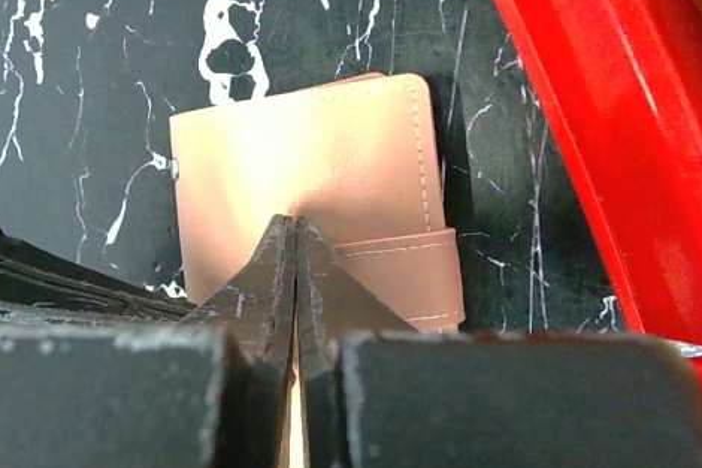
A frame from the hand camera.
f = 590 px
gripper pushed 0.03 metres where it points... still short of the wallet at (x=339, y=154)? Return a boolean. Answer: false
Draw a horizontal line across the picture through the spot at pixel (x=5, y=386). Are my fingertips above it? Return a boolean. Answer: true
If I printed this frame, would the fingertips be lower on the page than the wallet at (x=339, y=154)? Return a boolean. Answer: true
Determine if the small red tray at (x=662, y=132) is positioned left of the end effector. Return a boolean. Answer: false
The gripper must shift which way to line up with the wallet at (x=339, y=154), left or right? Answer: right
